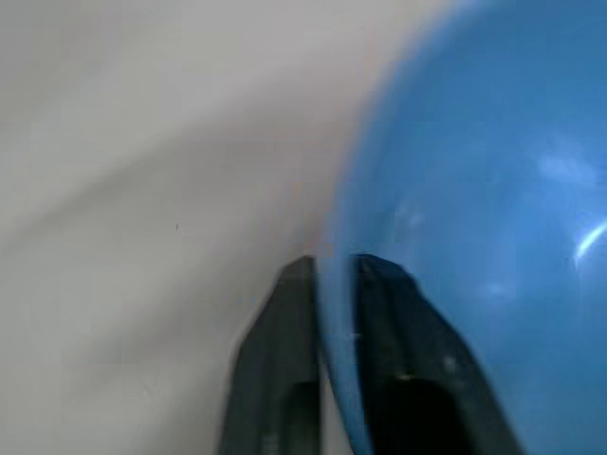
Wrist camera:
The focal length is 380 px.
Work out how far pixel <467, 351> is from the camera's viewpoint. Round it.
Roughly 6 cm
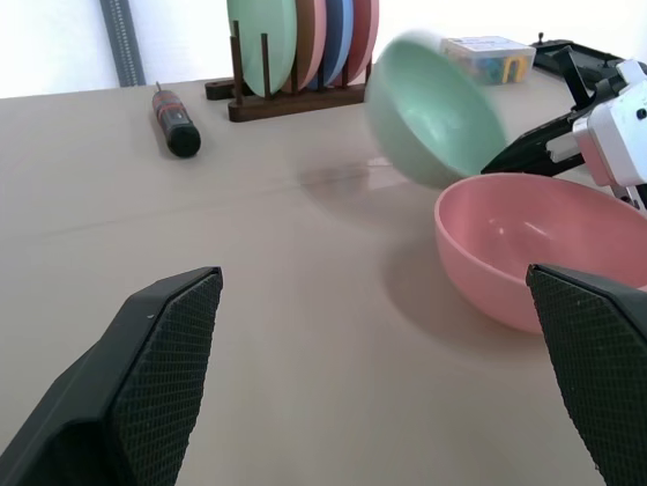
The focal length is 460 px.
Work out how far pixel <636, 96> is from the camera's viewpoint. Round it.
Roughly 24 cm
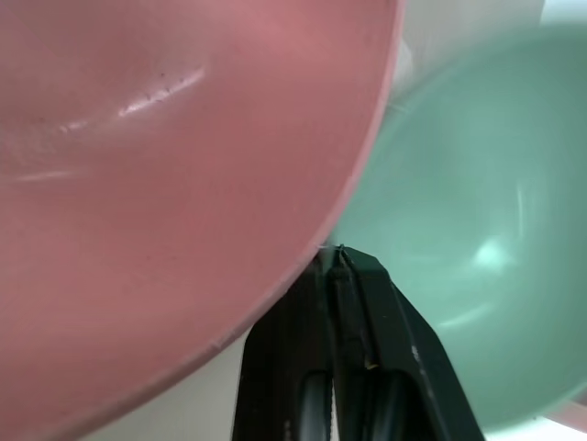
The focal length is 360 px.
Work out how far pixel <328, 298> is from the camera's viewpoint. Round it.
Roughly 7 cm
